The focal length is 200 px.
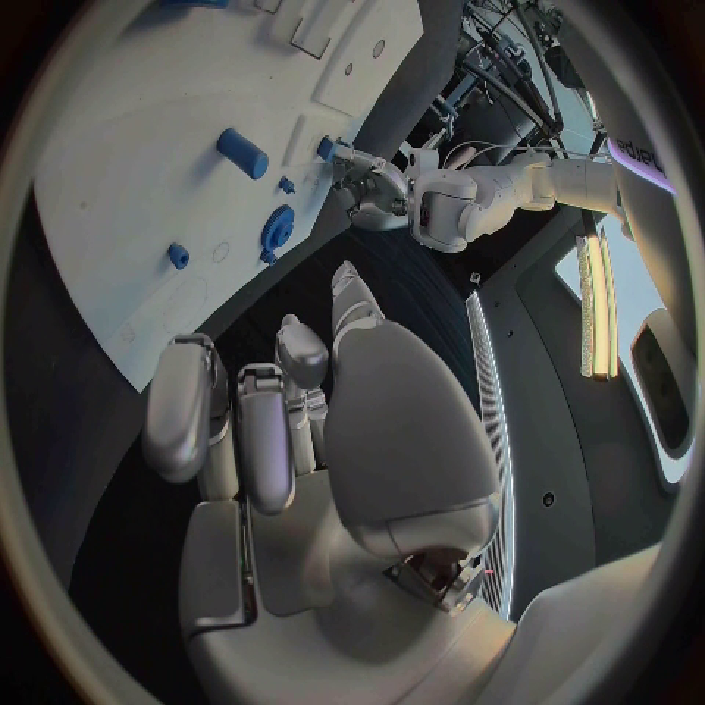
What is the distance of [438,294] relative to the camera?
6.924ft

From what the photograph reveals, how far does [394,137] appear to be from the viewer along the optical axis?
0.406 m

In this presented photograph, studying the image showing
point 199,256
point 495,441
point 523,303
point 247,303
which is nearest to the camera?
point 199,256

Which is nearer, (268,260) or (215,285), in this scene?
(215,285)

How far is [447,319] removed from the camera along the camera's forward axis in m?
2.017

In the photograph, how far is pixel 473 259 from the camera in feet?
7.914

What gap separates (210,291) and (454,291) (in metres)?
2.943

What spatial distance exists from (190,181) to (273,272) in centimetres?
31.1

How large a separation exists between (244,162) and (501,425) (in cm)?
187.9

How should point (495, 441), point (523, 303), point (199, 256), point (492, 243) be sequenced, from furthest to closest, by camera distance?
point (492, 243), point (523, 303), point (495, 441), point (199, 256)

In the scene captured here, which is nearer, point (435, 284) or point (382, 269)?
point (382, 269)

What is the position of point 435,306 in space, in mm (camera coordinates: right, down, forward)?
(928, -392, 1948)

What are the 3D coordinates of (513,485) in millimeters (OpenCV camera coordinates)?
(1133, 727, 951)

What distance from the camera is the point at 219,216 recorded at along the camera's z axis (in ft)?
0.480

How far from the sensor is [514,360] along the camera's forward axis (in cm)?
147.3

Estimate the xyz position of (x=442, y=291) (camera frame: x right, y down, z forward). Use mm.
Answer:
(1179, -605, 2241)

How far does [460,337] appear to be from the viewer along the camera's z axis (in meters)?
2.072

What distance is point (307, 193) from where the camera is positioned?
0.901 feet

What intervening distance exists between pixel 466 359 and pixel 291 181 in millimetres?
2243

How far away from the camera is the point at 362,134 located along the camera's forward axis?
0.890 feet

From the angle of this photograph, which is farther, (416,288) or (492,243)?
(492,243)

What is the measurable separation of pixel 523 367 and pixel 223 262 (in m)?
2.072

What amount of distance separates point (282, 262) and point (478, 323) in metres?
2.563
